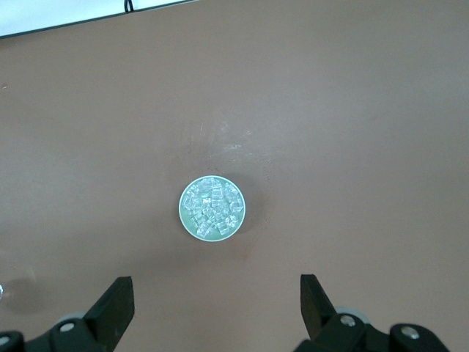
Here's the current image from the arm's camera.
- the pale green bowl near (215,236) depth along approach from the fingertips: 408 millimeters
- lateral correction for the pale green bowl: 27 millimeters to the left
